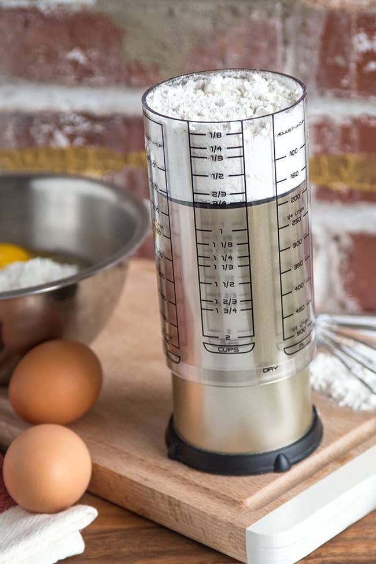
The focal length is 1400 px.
1. which is larger the adjustable measuring cup located at (x=235, y=283) or the black rubber base ring located at (x=244, y=460)
Options: the black rubber base ring | the adjustable measuring cup
the adjustable measuring cup
2. Estimate the distance from the camera to the adjustable measuring cup located at (x=235, y=283).
Options: 64.4 centimetres | 118.8 centimetres
64.4 centimetres
3. how wide the adjustable measuring cup located at (x=235, y=283) is?
Options: 16.4 centimetres | 7.0 centimetres | 10.7 centimetres
7.0 centimetres
4. How wide must the gripper open to fit around the brown egg located at (x=55, y=382)?
Options: 7.6 centimetres | 4.2 centimetres | 2.3 centimetres | 1.3 centimetres
4.2 centimetres
5. Guess how far the brown egg located at (x=55, y=382) is from the lens.
Options: 70.9 centimetres | 121.7 centimetres
70.9 centimetres
